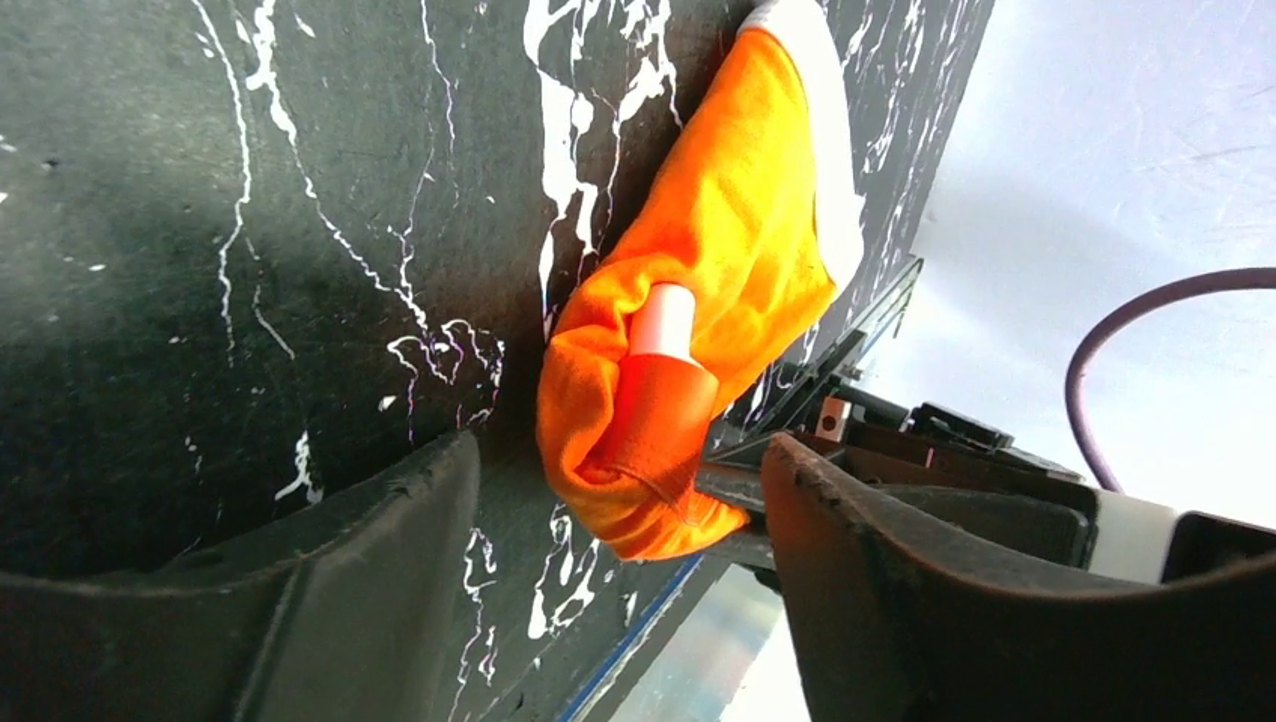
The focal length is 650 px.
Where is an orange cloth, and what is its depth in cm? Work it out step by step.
Pixel: (720, 239)
Opposite edges: (603, 541), (793, 68)
Size in the image = √((793 − 603)² + (541 − 68)²) = 510 px
Physical size ≈ 13.3 cm
Depth = focal length × physical size / size in the image = 650 × 13.3 / 510 = 17.0 cm
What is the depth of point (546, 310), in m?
0.16
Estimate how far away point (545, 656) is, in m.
0.24
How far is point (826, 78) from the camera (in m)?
0.19
